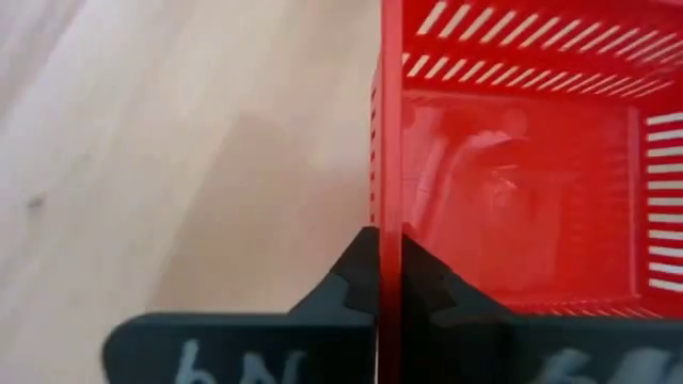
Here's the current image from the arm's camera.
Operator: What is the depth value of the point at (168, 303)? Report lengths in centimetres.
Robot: 16.4 centimetres
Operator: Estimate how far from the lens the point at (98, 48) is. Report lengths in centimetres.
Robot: 17.4 centimetres
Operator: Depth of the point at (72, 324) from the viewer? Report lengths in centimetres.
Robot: 15.4 centimetres
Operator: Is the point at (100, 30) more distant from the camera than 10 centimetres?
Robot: yes
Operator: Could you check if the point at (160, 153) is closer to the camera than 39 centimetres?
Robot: yes
